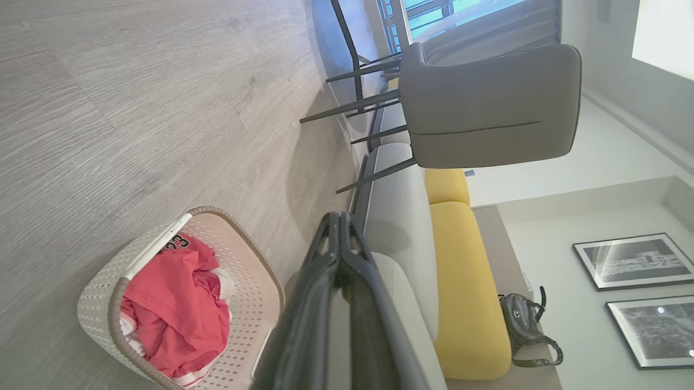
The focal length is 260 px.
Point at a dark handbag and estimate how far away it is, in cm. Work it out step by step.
Location: (524, 322)
Edges: (525, 297), (539, 367)
Span in pixels = sqrt((539 - 525)^2 + (367 - 297)^2) = 71 px
Physical span ≈ 40.4 cm
Distance from the camera = focal length * physical span / span in pixels = 260 * 40.4 / 71 = 147.9 cm
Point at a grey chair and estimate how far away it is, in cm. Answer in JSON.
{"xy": [487, 103], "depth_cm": 86.4}
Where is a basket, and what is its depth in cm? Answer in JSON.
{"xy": [97, 304], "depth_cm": 30.5}
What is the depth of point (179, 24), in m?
0.62
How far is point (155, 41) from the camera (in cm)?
55.1
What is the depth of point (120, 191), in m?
0.44
